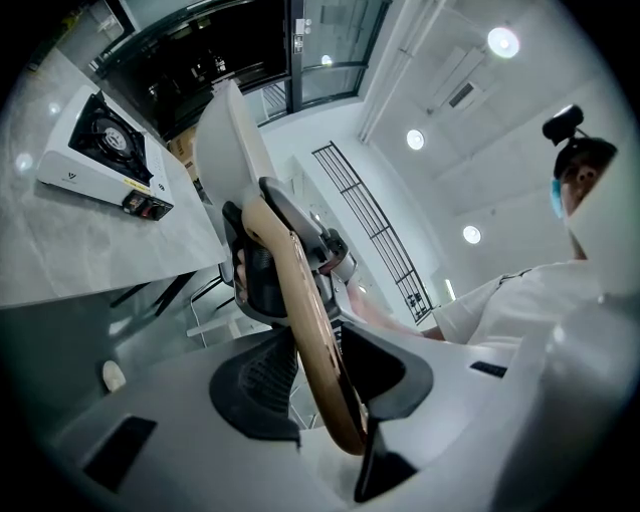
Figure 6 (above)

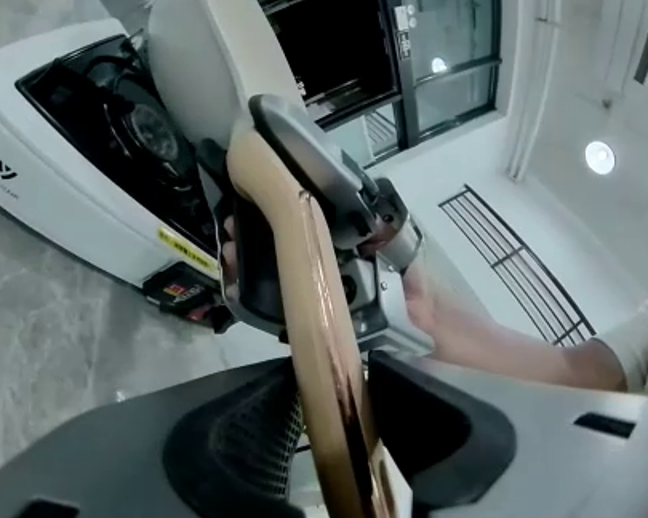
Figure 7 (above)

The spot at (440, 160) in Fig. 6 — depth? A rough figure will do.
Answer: Approx. 8 ft.
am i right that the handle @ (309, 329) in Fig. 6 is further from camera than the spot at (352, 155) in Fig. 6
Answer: No.
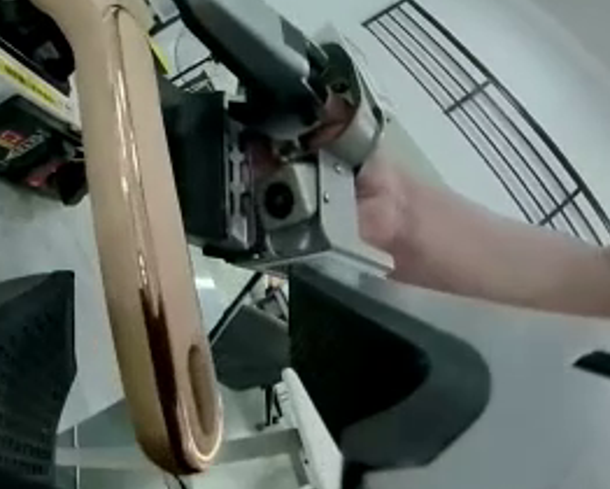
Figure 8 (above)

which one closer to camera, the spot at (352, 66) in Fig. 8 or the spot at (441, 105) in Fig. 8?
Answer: The spot at (352, 66) in Fig. 8.
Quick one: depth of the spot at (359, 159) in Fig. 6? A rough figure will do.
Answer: Approx. 11 ft.
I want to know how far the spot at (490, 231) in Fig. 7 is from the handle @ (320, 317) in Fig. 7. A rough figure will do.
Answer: Approx. 12 ft.
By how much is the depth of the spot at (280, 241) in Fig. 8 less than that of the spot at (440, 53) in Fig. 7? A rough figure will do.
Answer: 7 ft.
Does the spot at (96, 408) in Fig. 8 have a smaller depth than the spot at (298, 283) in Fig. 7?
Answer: No.
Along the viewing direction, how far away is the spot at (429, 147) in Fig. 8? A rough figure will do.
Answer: Approx. 10 ft.
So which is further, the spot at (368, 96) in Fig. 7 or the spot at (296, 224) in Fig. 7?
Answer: The spot at (368, 96) in Fig. 7.
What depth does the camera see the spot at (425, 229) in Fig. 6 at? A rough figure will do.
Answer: Approx. 11 ft.
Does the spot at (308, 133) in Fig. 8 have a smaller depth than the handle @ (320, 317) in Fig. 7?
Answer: No.
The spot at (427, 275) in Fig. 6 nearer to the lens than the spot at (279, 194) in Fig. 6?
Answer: No.
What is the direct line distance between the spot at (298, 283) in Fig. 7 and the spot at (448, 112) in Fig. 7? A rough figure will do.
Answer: Approx. 12 ft.
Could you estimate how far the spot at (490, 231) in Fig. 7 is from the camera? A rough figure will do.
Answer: Approx. 10 ft.
